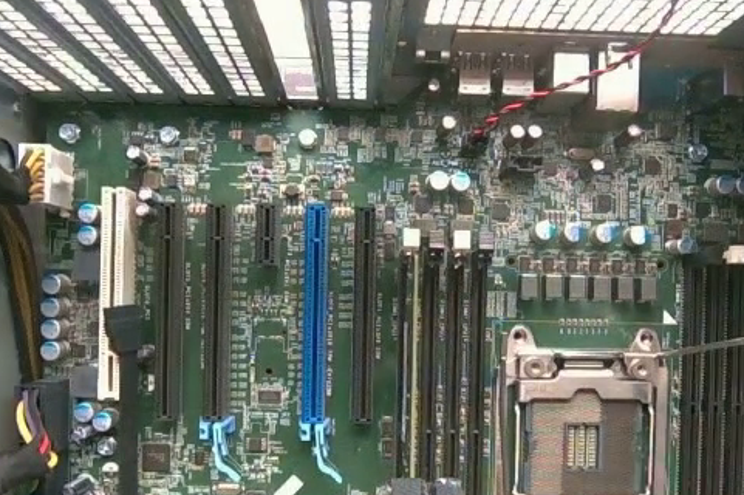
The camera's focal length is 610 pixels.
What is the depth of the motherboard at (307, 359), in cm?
26.4
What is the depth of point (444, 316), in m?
0.262
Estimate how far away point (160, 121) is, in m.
0.259
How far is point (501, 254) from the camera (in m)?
0.265
